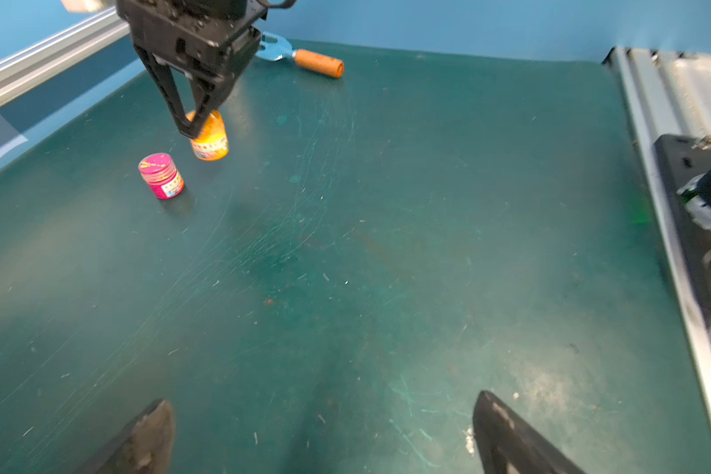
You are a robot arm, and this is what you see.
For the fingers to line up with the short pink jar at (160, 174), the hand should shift 0.160 meters left.
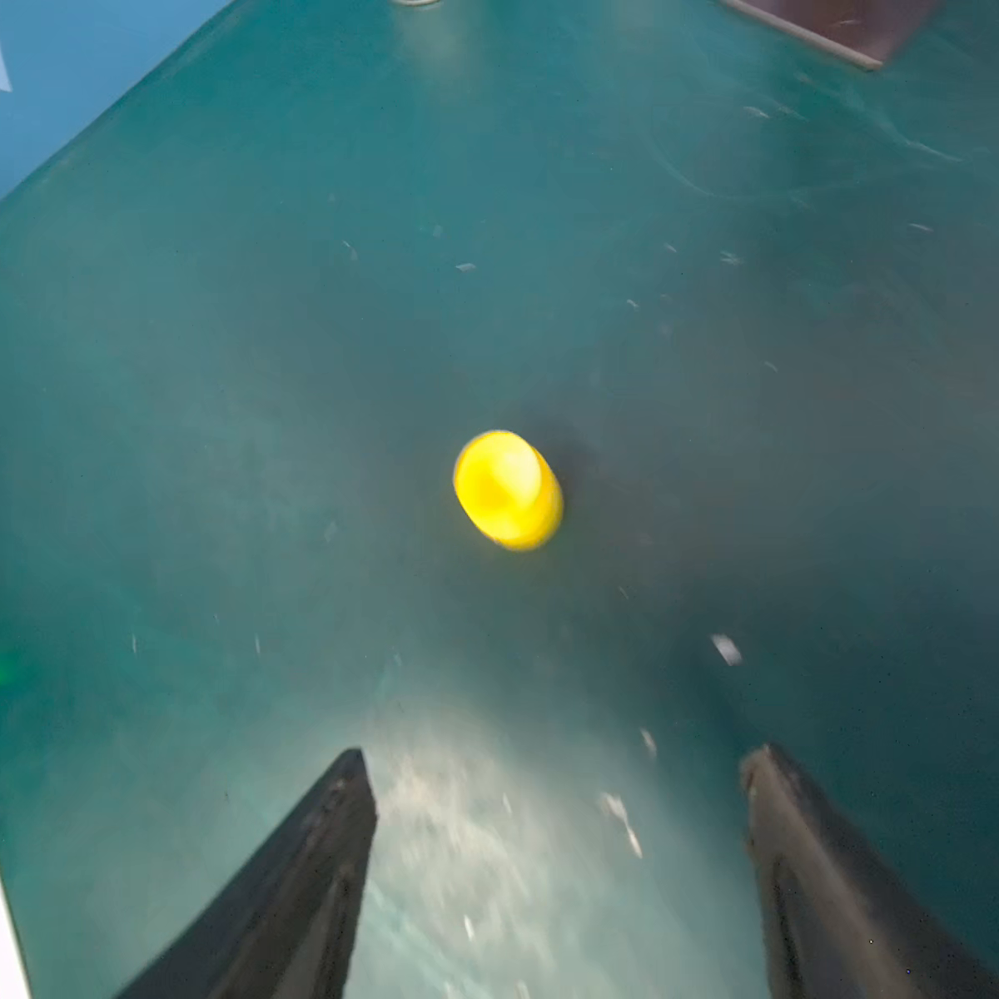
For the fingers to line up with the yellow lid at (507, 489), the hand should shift 0.015 meters left.
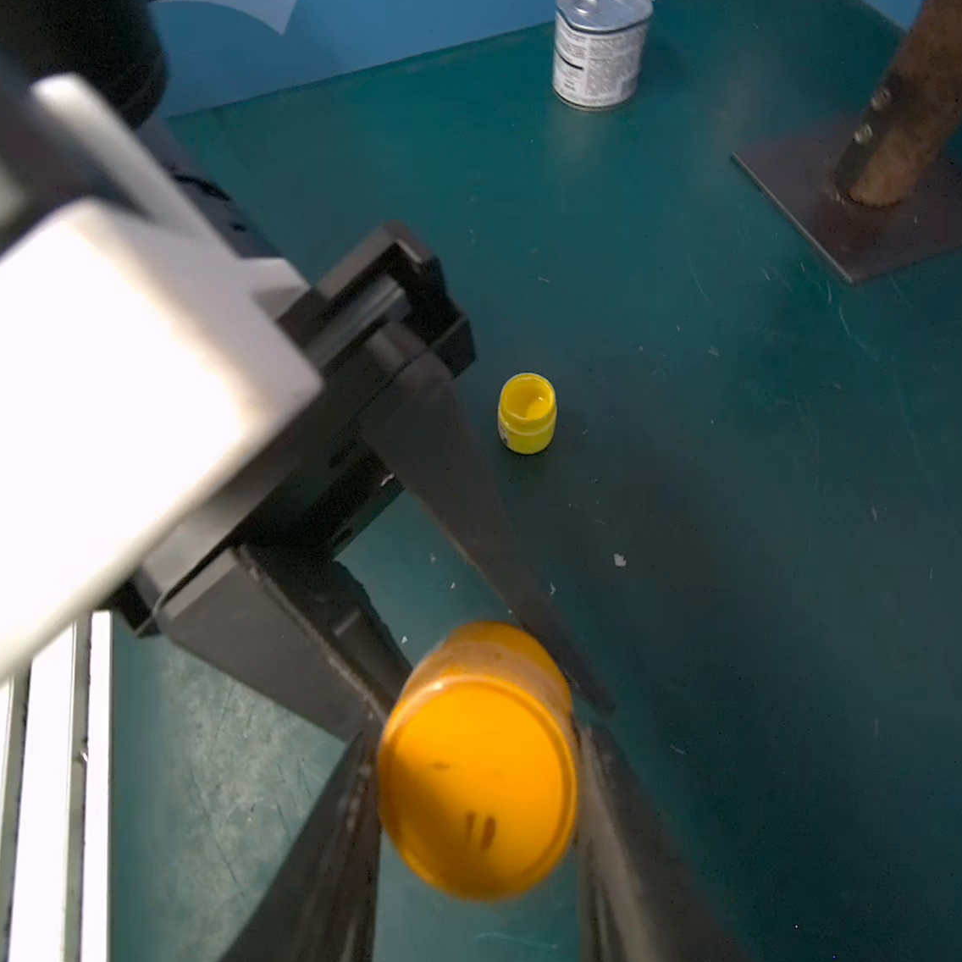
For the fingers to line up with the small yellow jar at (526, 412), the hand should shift 0.030 meters right.
